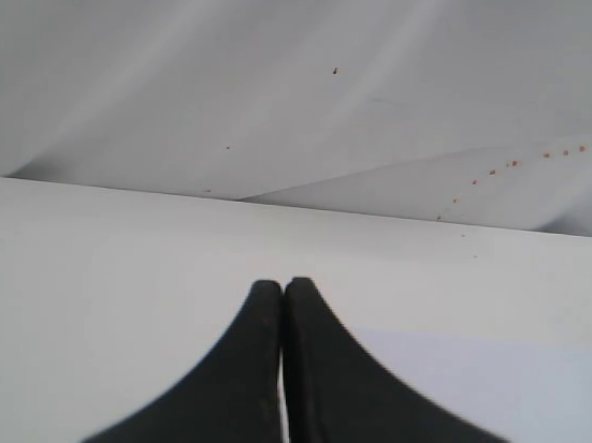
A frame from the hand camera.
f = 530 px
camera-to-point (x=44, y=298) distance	19 in
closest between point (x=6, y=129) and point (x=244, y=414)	point (x=244, y=414)
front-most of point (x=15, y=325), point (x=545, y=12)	point (x=15, y=325)
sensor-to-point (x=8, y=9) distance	22 in
